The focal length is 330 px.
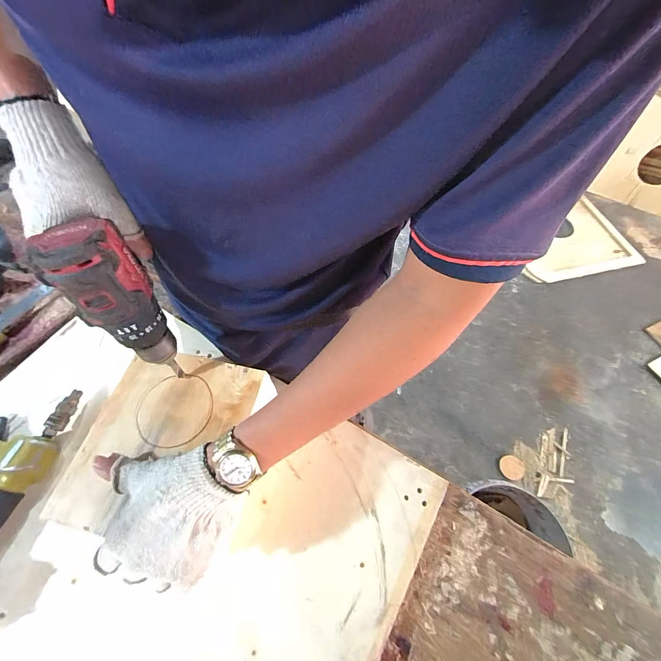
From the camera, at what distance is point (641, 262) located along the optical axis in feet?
4.99

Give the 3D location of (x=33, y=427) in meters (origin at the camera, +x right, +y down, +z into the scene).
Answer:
(-0.415, 0.135, 0.456)

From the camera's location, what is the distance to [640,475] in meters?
1.01

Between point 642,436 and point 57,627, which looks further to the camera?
point 642,436

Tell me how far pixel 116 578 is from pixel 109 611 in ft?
0.10

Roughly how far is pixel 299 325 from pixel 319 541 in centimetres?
25.7

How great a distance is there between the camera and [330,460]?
0.43 meters

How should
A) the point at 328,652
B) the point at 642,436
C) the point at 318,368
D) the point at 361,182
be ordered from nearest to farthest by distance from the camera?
the point at 361,182 → the point at 318,368 → the point at 328,652 → the point at 642,436

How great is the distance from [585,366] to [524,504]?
727 mm

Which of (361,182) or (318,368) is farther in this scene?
(318,368)

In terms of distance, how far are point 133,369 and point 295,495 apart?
0.25 meters

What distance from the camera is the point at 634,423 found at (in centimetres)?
108.6

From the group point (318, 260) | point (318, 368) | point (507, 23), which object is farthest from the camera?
point (318, 368)

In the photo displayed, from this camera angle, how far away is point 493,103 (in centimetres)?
15.0

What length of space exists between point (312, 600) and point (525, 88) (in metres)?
0.46

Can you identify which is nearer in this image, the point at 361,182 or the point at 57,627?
the point at 361,182

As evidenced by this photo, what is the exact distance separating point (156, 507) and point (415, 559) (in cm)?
28.6

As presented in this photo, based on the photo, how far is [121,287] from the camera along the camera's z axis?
25.5 centimetres

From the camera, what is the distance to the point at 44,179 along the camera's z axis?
25.0 cm

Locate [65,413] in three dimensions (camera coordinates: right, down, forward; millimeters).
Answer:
(-352, 111, 435)

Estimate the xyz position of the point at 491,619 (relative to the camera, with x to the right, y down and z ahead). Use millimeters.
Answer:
(181, 325, 369)

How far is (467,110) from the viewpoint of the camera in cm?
15.7

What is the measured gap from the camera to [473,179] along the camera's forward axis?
186 mm
